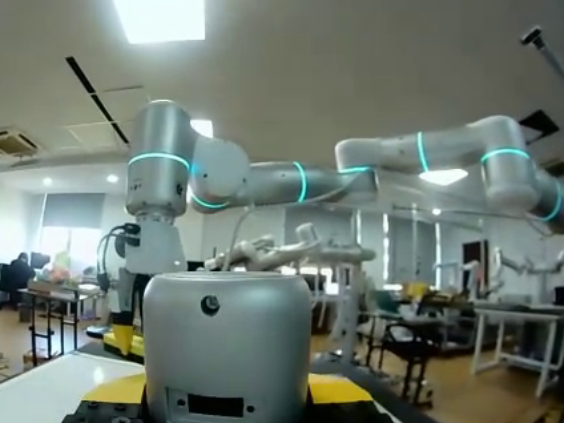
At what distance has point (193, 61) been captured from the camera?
2042mm

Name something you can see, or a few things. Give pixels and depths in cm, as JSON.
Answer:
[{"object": "probe", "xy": [226, 381], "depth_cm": 6.5}]

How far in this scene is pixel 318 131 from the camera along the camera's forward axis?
3.193m

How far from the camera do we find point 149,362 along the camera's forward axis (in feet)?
0.230

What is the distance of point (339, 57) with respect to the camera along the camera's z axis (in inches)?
79.64

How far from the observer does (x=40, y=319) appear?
2899mm

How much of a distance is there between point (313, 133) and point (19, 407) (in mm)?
3371

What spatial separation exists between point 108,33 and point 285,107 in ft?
5.897

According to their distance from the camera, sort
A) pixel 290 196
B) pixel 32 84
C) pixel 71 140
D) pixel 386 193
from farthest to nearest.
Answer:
1. pixel 386 193
2. pixel 71 140
3. pixel 32 84
4. pixel 290 196

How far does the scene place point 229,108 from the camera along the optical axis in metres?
2.772

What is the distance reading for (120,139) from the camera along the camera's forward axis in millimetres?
3140

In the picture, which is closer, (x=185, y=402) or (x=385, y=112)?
(x=185, y=402)

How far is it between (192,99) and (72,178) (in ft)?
9.785

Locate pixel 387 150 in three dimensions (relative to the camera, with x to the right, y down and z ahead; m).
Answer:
(0.259, -0.152, 0.643)

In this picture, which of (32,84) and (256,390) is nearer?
(256,390)

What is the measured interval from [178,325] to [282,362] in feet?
0.104

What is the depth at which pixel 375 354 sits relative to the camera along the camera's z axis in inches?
113.65

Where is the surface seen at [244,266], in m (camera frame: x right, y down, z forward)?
(-0.219, 0.322, 1.613)
